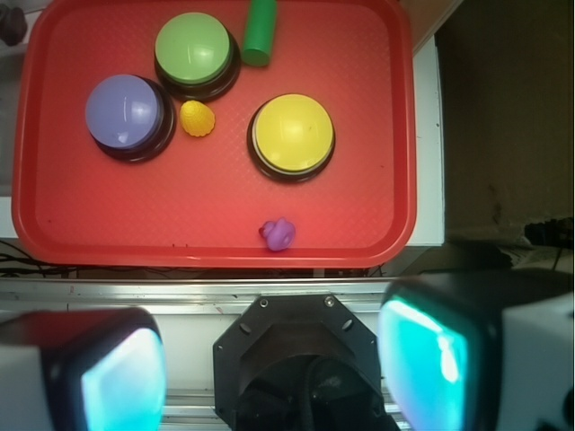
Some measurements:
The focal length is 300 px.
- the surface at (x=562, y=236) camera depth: 0.290 m.
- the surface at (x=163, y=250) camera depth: 0.288 m.
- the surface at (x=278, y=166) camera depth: 0.270 m.
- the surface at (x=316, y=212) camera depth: 0.302 m.
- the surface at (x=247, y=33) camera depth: 0.280 m.
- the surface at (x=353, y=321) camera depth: 0.274 m.
